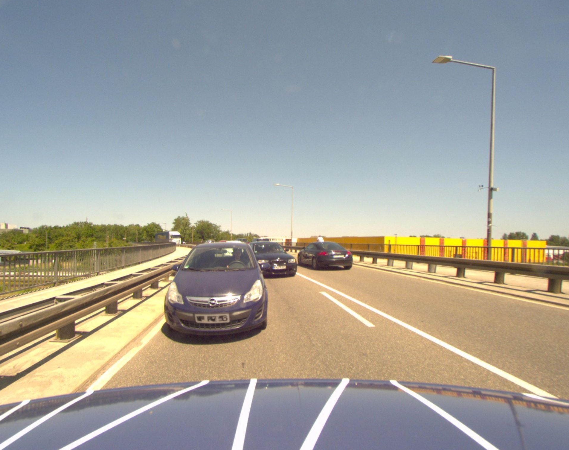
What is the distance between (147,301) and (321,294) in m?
4.76

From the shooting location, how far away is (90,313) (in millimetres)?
3639

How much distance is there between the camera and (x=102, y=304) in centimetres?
383

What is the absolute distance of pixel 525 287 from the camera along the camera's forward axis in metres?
8.72

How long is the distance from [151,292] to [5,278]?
10.3 ft

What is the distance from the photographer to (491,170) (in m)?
12.4

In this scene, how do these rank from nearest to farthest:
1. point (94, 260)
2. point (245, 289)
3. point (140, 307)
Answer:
point (245, 289) → point (140, 307) → point (94, 260)

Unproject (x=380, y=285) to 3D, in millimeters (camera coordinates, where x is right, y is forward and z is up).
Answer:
(3189, 9490, -2058)

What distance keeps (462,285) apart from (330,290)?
4.12 meters

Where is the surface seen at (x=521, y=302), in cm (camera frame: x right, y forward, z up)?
(552, 698, -184)

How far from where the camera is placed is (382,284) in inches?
384

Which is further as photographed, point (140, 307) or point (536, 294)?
point (536, 294)

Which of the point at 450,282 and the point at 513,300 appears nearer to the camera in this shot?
the point at 513,300

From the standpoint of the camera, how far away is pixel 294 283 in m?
10.0

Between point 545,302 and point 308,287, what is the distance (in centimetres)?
566

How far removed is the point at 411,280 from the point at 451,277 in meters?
1.56

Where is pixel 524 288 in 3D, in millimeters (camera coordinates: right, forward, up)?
(6876, 8616, -1881)

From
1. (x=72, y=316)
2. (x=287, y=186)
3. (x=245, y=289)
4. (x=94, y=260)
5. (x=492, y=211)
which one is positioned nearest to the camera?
(x=72, y=316)

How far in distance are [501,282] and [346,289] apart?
528 cm

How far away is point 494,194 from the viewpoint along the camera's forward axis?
1235 cm

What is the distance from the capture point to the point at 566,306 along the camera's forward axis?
256 inches

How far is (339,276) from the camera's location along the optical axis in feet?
37.7

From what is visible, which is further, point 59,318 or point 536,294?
point 536,294
